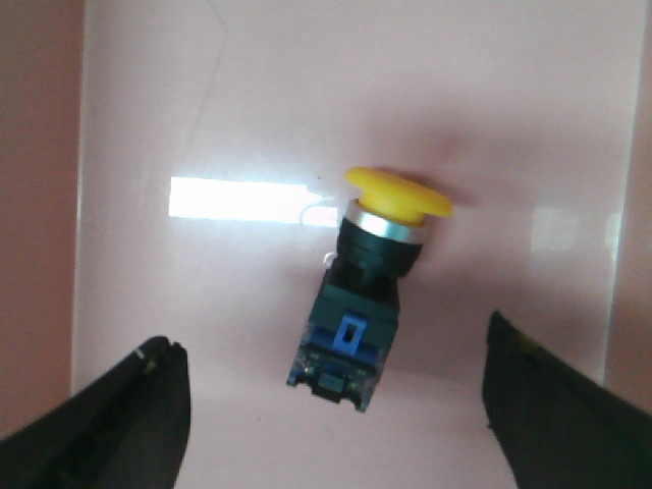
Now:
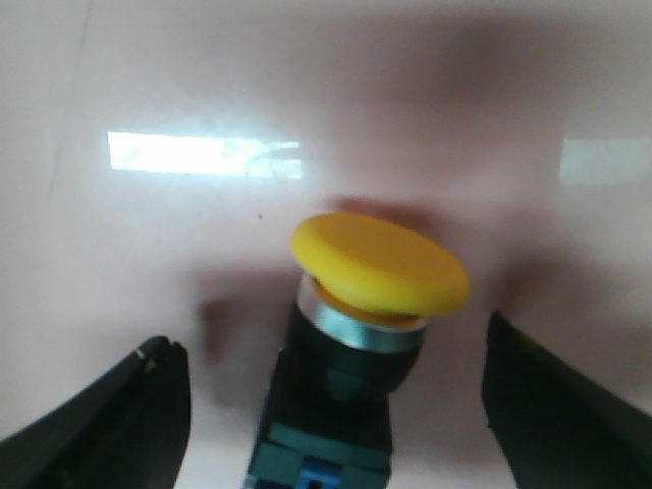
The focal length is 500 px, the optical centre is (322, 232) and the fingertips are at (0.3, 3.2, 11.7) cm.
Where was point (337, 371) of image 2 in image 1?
[368, 252]
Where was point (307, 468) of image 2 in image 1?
[346, 315]
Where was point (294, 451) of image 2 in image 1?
[338, 305]
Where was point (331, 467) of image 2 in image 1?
[361, 317]
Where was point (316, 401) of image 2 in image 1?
[353, 277]
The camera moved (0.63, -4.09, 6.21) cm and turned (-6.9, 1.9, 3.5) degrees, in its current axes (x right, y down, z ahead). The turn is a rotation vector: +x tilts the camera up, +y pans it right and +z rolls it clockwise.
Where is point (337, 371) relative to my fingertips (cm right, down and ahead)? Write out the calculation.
In image 1: (368, 252)
Lens distortion: small
With the camera's turn undone = (368, 252) rotated by (6.9, -1.9, -3.5) degrees = (351, 189)
Disparity in y = 189 - 371 = -182 px
Pixels from centre = 189 - 232 = -43 px
Depth = (focal length * move down - pixels from centre * move ahead) / disparity = (500 * (-4.09) - (-43) * 6.21) / (-182) = (-2045 - (-267.03)) / (-182) = -1777.97 / (-182) = 9.8 cm
Right of the camera = (x - centre x) * depth / focal length = (337 - 322) * 9.8 / 500 = 0.3 cm
Down from the camera = (y - centre y) * depth / focal length = (371 - 232) * 9.8 / 500 = 2.7 cm
Offset = (right, down, depth) - fingertips = (0.3, 2.7, 9.8) - (0.3, 3.2, 11.7) = (0.0, -0.5, -1.9) cm
Between the fingers? maybe
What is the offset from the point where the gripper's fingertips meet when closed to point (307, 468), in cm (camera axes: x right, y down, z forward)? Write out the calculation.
In image 1: (346, 315)
Lens distortion: small
With the camera's turn undone = (346, 315) rotated by (6.9, -1.9, -3.5) degrees = (332, 253)
Disparity in y = 253 - 468 = -215 px
Pixels from centre = 253 - 232 = 21 px
Depth = (focal length * move down - pixels from centre * move ahead) / disparity = (500 * (-4.09) - 21 * 6.21) / (-215) = (-2045 - 130.41) / (-215) = -2175.41 / (-215) = 10.1 cm
Right of the camera = (x - centre x) * depth / focal length = (307 - 322) * 10.1 / 500 = -0.3 cm
Down from the camera = (y - centre y) * depth / focal length = (468 - 232) * 10.1 / 500 = 4.8 cm
Offset = (right, down, depth) - fingertips = (-0.3, 4.8, 10.1) - (0.3, 3.2, 11.7) = (-0.6, 1.6, -1.6) cm
Between the fingers? yes
